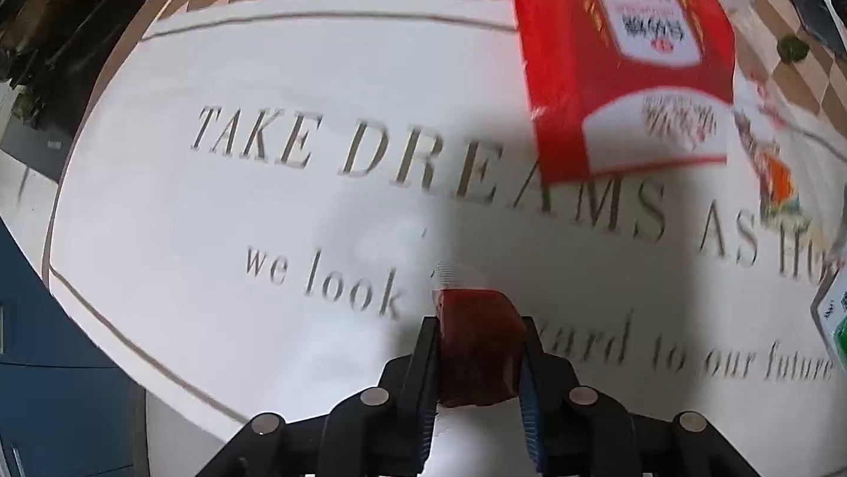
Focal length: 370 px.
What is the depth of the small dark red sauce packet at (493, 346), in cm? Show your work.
Actual size ≈ 2.4 cm
Edges: (439, 348), (525, 345)
Apparent size = √((525 − 439)² + (348 − 345)²) = 86 px
Distance = focal length × actual size ÷ apparent size = 370 × 2.4 ÷ 86 = 10.3 cm
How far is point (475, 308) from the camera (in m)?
0.102
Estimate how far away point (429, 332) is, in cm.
10.3
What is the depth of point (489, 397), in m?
0.102
